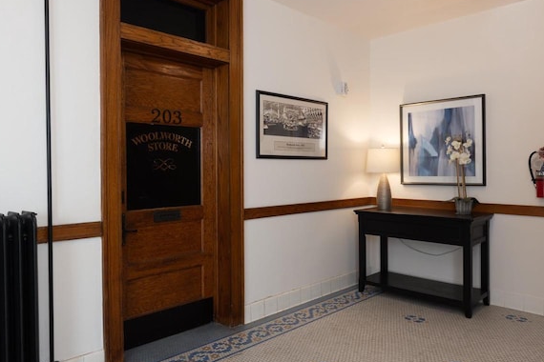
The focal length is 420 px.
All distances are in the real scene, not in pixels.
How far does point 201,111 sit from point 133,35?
779 millimetres

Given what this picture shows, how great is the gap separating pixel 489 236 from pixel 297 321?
1.81 meters

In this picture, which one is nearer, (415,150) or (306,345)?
(306,345)

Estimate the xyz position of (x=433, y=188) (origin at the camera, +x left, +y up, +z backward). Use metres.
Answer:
(-1.51, -0.07, -3.94)

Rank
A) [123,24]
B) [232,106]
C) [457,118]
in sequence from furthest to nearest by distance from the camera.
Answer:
[457,118], [232,106], [123,24]

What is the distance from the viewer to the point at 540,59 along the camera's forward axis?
3320 millimetres

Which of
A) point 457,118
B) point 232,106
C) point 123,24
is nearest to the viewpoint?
point 123,24

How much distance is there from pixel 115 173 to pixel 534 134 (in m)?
3.16

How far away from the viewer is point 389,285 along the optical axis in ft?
12.4

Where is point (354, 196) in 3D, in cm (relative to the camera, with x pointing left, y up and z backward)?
(-83, -16, -423)

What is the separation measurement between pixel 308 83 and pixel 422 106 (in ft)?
3.73

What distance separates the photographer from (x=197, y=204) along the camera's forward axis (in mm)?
3163

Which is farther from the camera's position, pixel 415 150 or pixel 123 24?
pixel 415 150

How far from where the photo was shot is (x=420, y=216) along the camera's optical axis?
3483 millimetres

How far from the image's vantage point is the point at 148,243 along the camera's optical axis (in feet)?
9.45

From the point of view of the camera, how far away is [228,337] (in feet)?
9.75

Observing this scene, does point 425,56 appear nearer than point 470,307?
No

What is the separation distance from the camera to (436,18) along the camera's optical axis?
3.75 meters

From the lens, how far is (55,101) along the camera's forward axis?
2246 millimetres

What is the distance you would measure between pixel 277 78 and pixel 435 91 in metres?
1.56

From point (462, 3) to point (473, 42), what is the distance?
420mm

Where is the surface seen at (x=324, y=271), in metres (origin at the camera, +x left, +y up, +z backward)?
(-0.49, -0.84, -3.91)

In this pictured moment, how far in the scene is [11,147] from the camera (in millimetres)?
2097
